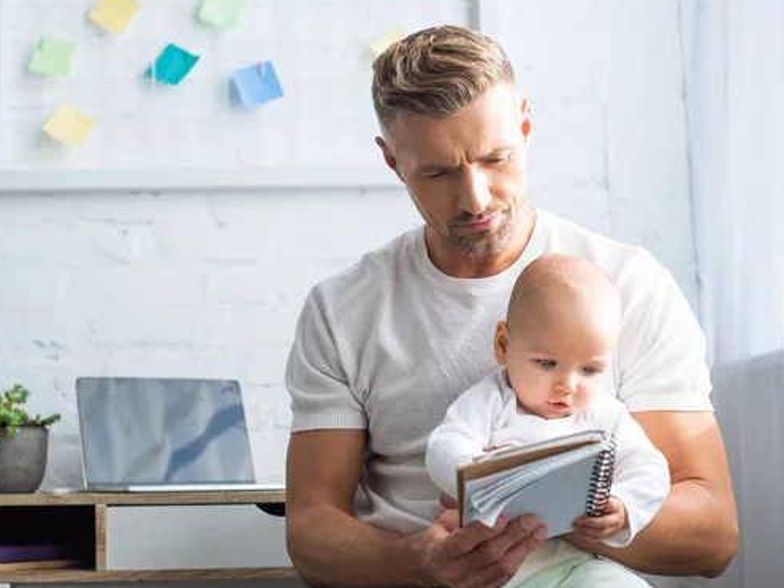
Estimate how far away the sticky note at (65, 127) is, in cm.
274.4
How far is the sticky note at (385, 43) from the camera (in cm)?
278.3
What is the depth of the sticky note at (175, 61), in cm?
276.2
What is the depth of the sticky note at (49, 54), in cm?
276.6
